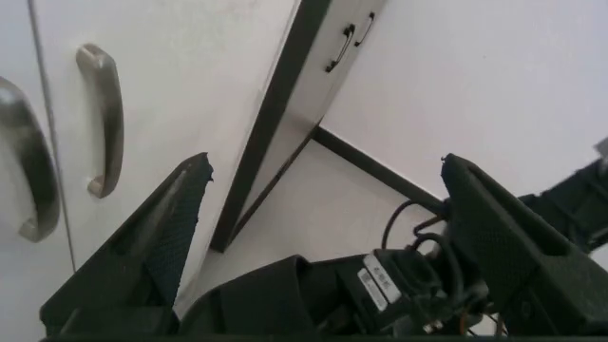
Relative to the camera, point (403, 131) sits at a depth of 111.6 cm.
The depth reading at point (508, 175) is 108.0 cm.
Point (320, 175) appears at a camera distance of 116.6 cm.
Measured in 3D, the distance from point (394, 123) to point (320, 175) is 32.6 cm.
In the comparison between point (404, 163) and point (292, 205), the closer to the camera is point (292, 205).
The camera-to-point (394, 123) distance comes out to 111.1 cm.
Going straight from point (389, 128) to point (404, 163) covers 15.6 cm.
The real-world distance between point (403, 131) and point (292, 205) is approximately 48.5 cm.
